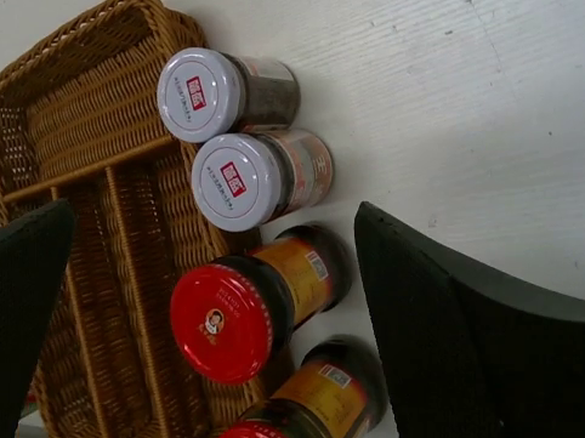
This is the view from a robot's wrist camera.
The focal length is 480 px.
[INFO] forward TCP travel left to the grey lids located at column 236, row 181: 9.2 cm
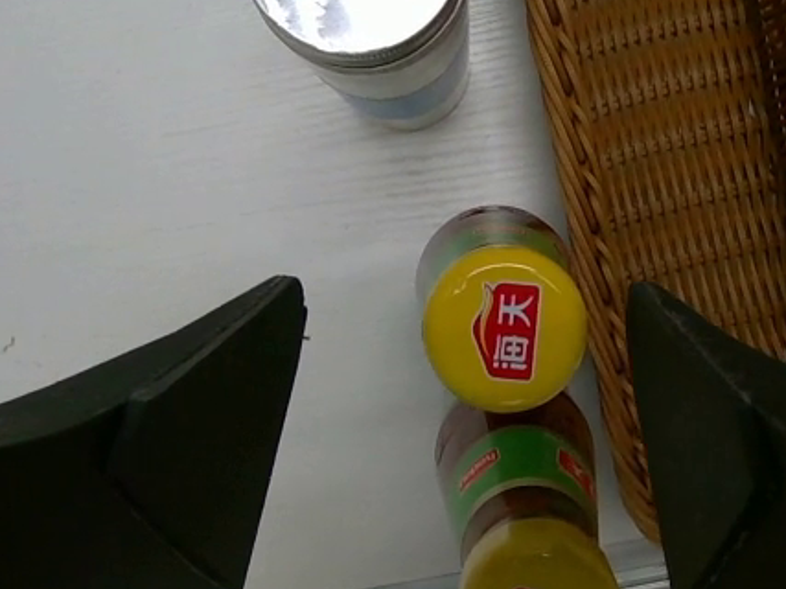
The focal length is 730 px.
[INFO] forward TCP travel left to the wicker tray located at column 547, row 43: 14.0 cm
